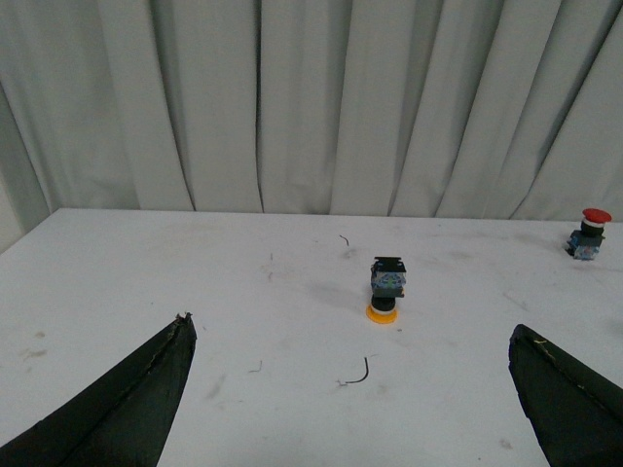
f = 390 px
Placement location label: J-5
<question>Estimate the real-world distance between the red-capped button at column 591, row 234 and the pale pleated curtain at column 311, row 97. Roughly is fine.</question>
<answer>approximately 47 cm</answer>
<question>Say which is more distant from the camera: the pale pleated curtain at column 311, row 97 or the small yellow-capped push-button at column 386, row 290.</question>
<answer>the pale pleated curtain</answer>
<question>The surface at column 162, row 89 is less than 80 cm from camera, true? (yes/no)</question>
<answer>yes</answer>
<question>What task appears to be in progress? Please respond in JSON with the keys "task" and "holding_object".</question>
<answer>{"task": "possibly preparing to pick up a small button-like component from the table", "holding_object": false}</answer>
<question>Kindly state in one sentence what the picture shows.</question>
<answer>The picture shows two small push-button-like components on a worn white table, viewed between the dark fingers of a gripper, with a pale curtain behind.</answer>
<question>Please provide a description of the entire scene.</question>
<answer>A scuffed white surface with a few dark curved marks stands before a pale pleated curtain. Two small button-like components rest on it, one with a yellow-orange end near the middle and one with a red cap near the right edge. Two dark gripper fingers extend into the view from the lower left and lower right.</answer>
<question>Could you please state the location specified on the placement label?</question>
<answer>The location is J-5.</answer>
